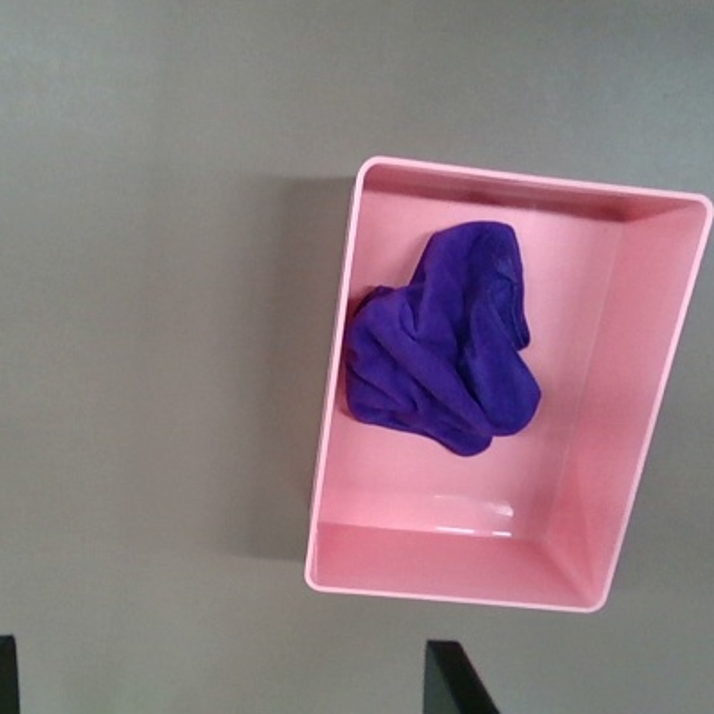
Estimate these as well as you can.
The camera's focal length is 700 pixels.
Input: Would you say the purple cloth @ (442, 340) is less than 0.7 metres from the gripper's fingertips? Yes or no?
Output: Yes
